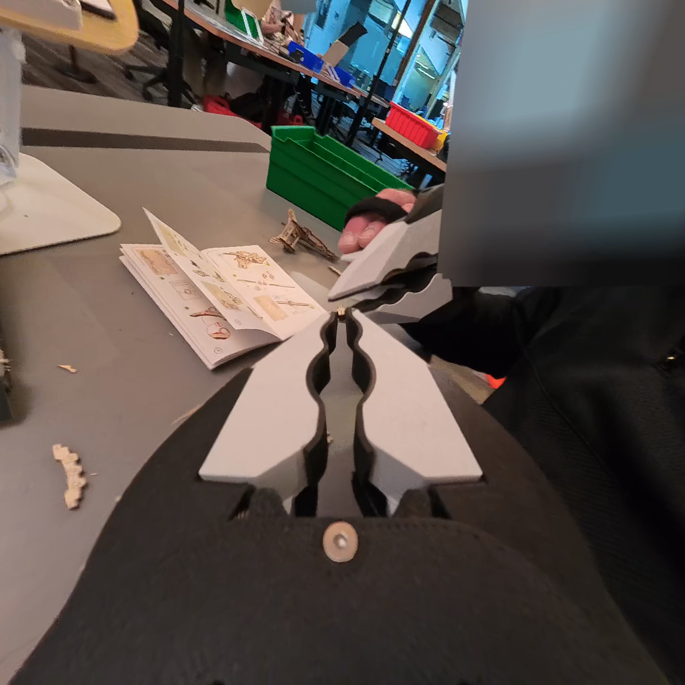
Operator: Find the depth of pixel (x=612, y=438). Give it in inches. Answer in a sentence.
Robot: The distance from the camera to pixel (x=612, y=438) is 6.8in.
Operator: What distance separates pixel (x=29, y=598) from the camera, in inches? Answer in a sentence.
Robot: The estimated depth of pixel (x=29, y=598) from the camera is 5.5in.
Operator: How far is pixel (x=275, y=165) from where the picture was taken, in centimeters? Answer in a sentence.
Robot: From where the picture was taken, pixel (x=275, y=165) is about 54.1cm away.
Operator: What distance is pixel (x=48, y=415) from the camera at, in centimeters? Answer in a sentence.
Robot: The z-distance from the camera to pixel (x=48, y=415) is 18.9cm.
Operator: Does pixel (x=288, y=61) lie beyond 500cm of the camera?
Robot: Nope.
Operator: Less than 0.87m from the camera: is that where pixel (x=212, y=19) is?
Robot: Nope.
